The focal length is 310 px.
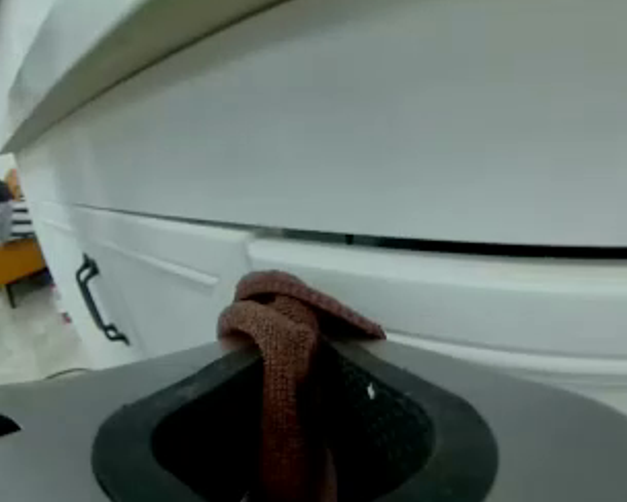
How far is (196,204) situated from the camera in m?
0.162

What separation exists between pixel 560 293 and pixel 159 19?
0.551ft

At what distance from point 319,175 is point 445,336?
76 mm

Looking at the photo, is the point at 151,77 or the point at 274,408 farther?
the point at 151,77

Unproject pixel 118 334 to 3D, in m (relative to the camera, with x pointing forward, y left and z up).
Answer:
(0.360, 0.245, -0.116)

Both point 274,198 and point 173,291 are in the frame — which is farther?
point 173,291

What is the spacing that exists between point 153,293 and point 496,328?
24.0cm

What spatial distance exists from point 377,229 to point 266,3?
0.301 ft

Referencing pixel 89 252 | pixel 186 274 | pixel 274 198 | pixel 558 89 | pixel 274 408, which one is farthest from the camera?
pixel 89 252

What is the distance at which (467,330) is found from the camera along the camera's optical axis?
108 mm

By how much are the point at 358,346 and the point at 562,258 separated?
7.0 centimetres

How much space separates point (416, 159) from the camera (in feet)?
0.301

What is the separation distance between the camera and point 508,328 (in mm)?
99

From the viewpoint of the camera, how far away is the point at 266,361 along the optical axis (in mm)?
101

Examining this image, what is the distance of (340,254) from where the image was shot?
0.126m

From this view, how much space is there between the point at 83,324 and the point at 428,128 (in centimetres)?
66.8

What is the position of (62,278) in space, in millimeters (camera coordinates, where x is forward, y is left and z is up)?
(479, 453, -71)

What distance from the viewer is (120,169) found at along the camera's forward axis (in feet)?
0.645

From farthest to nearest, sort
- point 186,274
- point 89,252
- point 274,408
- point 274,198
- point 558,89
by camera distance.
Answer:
1. point 89,252
2. point 186,274
3. point 274,198
4. point 274,408
5. point 558,89

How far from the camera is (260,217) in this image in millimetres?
139

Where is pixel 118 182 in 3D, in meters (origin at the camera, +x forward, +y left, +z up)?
(0.206, 0.149, 0.047)

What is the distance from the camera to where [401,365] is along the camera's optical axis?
0.291 ft

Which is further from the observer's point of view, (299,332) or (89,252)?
(89,252)
